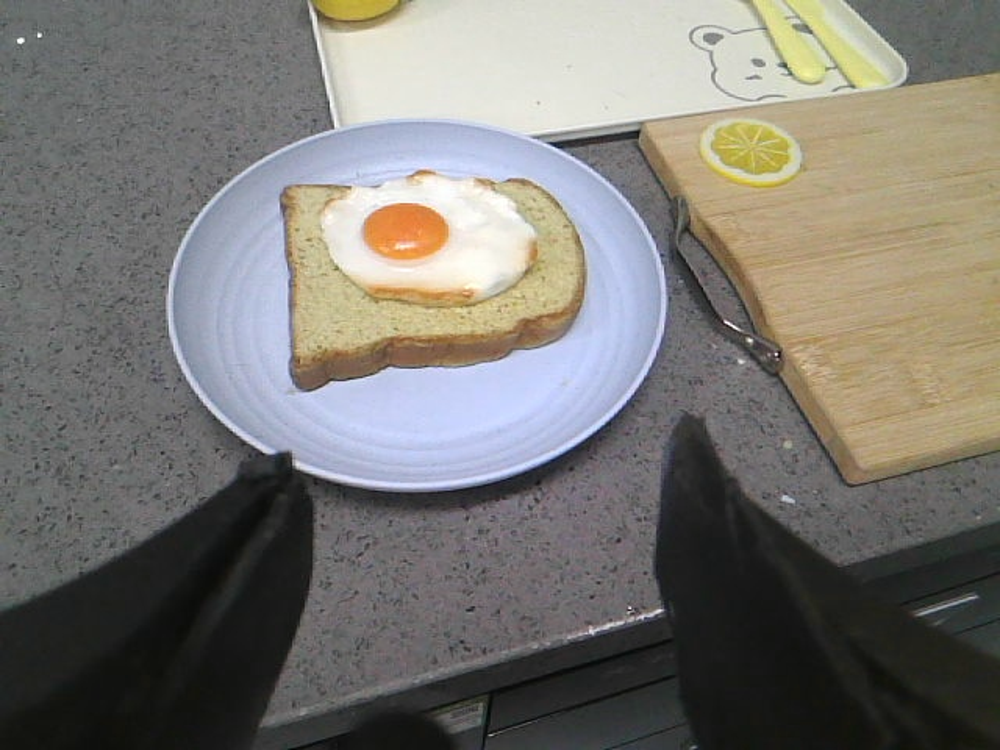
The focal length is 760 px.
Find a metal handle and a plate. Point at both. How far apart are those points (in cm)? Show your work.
Metal handle: pixel (761, 347), depth ≈ 36.0 cm
Plate: pixel (432, 428), depth ≈ 33.4 cm
Gap across the image ≈ 15.6 cm
Depth gap = 36.0 − 33.4 = 2.6 cm
Straight-line distance = √(gap across the image² + depth gap²) = √(15.6² + 2.6²) = 15.8 cm
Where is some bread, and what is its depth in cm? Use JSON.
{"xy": [349, 335], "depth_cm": 33.7}
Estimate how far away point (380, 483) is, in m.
0.29
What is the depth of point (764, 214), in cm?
40.8
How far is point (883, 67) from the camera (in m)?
0.52
